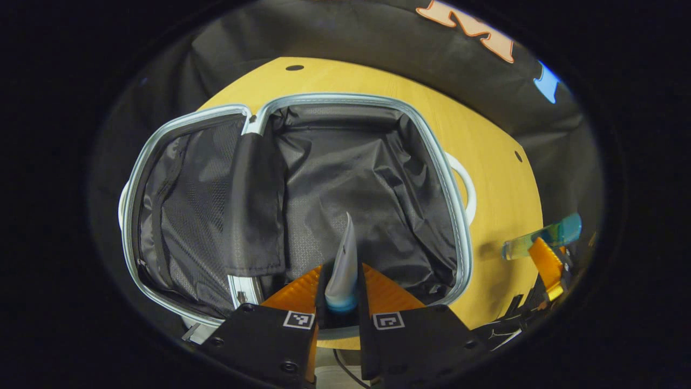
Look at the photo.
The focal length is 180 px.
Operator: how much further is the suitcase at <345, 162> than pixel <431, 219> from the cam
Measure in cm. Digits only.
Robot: 3.2
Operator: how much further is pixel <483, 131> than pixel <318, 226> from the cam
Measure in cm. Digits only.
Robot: 17.1
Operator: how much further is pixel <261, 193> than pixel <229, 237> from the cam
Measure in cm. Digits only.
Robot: 4.1
